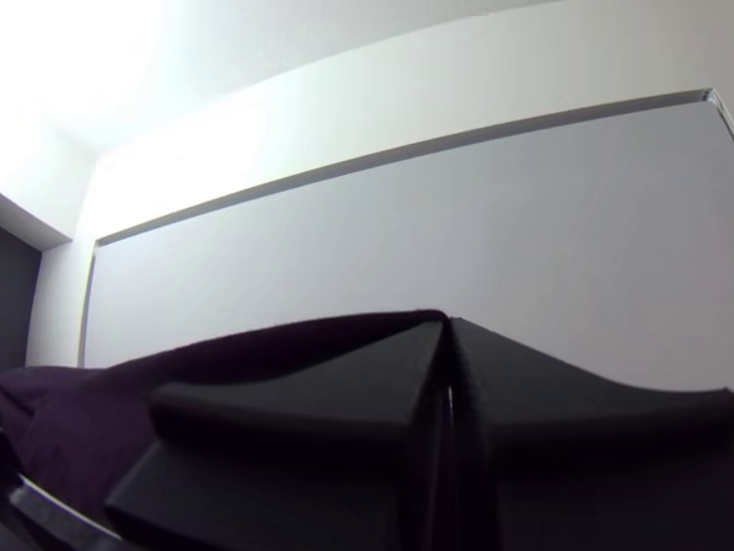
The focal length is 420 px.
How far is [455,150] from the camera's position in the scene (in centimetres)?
80.4

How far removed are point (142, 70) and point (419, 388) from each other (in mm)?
1390

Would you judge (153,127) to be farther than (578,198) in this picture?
Yes

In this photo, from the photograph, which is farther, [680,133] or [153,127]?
[153,127]

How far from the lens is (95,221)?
4.036 ft

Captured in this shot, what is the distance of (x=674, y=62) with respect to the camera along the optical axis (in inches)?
26.09

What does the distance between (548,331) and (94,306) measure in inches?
48.91

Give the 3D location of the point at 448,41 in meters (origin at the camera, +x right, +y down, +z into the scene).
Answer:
(0.180, -0.565, 0.897)

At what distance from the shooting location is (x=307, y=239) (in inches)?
34.39

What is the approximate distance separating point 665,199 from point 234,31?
111.4cm

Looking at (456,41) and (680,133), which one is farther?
(456,41)

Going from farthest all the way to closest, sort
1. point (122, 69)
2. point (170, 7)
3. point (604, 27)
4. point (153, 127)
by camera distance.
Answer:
point (153, 127), point (122, 69), point (170, 7), point (604, 27)

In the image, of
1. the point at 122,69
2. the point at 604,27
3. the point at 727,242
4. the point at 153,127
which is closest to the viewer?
the point at 727,242

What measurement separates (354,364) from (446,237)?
0.714 metres

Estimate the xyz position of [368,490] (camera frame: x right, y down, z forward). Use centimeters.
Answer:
(-0.1, 2.2, 4.0)

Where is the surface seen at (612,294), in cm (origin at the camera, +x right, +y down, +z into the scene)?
(40.9, 4.2, 62.6)

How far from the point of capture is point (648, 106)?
67.0 centimetres

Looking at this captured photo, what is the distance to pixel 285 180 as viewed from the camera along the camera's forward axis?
935 mm

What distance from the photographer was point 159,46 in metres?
0.999

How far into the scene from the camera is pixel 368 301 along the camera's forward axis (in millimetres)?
787

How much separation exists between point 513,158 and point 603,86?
268mm

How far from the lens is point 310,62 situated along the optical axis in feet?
3.477

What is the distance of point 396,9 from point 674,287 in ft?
2.927
